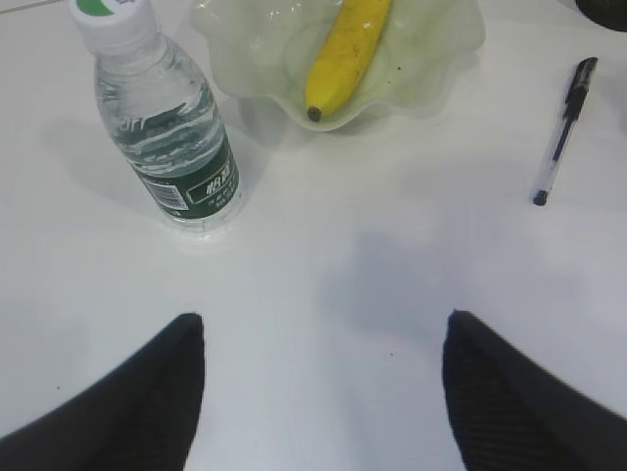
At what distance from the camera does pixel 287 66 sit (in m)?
0.411

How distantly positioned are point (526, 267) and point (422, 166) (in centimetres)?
10.3

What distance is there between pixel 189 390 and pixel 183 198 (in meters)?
0.199

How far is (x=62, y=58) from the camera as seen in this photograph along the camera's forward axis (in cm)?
41.9

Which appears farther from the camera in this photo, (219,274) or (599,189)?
(599,189)

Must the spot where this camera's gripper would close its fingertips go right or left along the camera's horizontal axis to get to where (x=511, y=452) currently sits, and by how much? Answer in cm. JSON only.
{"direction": "right", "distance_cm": 3.1}

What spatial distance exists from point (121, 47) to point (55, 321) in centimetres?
20.1

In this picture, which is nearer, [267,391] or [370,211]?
[267,391]

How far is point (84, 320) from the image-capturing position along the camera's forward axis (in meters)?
0.318

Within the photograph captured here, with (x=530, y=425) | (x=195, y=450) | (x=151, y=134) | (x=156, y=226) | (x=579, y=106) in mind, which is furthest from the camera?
(x=579, y=106)

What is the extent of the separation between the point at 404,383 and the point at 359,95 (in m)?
0.224

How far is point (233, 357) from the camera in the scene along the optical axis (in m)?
0.305

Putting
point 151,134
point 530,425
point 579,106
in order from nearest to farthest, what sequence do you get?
point 530,425
point 151,134
point 579,106

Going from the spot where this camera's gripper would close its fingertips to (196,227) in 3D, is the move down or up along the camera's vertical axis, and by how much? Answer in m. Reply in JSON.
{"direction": "up", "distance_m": 0.026}

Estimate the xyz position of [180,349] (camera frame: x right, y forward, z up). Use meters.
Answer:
(-0.028, 0.100, -0.027)

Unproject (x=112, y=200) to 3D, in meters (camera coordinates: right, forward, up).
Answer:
(-0.149, 0.357, 0.014)

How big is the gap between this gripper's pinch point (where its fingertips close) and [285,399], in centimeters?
19.0

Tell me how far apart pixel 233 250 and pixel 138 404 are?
0.258 metres

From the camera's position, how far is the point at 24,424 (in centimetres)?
29.0

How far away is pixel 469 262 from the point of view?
0.332 meters

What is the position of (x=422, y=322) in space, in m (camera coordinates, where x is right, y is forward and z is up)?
(0.070, 0.313, -0.067)

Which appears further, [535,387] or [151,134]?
[151,134]

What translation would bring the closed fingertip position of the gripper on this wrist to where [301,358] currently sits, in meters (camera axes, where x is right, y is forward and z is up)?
(-0.011, 0.183, -0.056)

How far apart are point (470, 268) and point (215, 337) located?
6.96 inches

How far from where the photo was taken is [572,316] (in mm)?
314

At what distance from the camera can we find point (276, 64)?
412 mm

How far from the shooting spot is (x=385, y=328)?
1.021 ft
